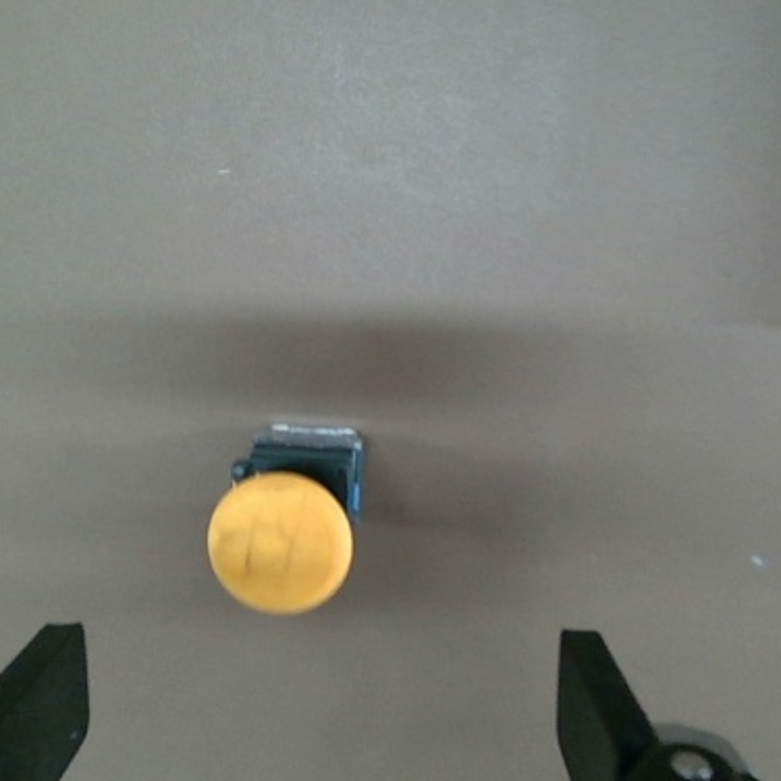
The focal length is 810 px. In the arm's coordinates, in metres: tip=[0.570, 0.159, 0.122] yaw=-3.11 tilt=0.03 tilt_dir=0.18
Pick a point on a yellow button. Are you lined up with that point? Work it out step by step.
Yellow button: at (279, 532)
Going straight down, the gripper lands at: (346, 556)
Gap right in the picture: about -0.018 m
Gap up in the picture: about 0.008 m
Picture right, in the arm's axes = (cos(yaw), sin(yaw)) = (cos(-3.11), sin(-3.11)) = (-1.000, -0.032)
Picture up, in the arm's axes = (-sin(yaw), cos(yaw)) = (0.032, -1.000)
Move = gap right * picture right + gap up * picture up = -0.018 * (-1.000, -0.032) + 0.008 * (0.032, -1.000) = (0.018, -0.007) m
New position = tip + move = (0.570, 0.159) + (0.018, -0.007) = (0.588, 0.152) m
Length of the move = sqrt(0.018^2 + (-0.007)^2) = 0.019 m
Lined up (within 0.02 m)? 0.019 < 0.02, so yes
